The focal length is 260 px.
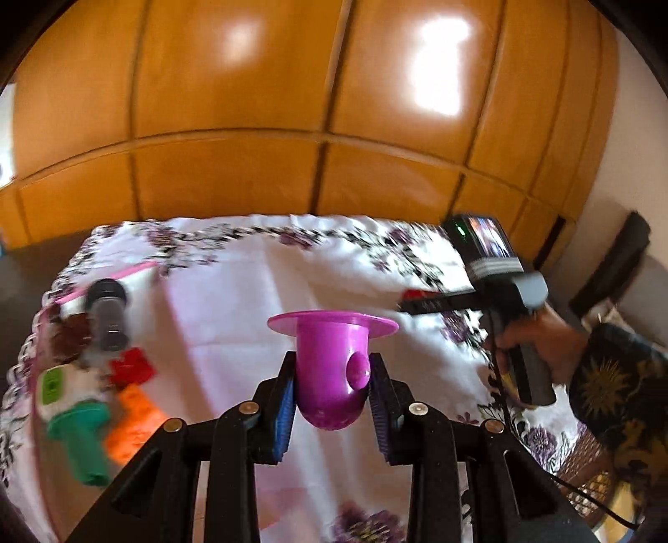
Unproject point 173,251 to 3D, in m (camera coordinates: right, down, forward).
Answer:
(-0.233, -0.059, 0.322)

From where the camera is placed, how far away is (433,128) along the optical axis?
0.46 meters

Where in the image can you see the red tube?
(413, 295)

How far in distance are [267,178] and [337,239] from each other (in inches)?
7.40

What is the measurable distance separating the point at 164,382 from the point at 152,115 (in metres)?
0.44

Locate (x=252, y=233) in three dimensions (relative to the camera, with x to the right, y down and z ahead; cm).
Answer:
(-12.7, -9.3, 39.0)

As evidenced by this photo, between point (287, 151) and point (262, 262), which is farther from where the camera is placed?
point (287, 151)

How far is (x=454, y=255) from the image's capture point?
0.48 meters

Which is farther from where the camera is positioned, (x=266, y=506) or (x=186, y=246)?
(x=186, y=246)

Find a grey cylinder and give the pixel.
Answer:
(109, 313)

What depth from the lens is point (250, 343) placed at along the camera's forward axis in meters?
0.24

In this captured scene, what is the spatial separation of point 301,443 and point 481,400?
19.6cm

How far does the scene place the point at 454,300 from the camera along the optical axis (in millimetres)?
222

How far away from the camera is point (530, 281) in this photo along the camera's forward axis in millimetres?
177

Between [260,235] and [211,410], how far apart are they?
285 mm

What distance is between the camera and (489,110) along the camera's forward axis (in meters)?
0.44

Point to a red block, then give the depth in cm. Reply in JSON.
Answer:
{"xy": [134, 366], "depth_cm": 16.6}

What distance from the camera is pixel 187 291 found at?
26.8 cm

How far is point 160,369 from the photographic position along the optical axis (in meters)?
0.18
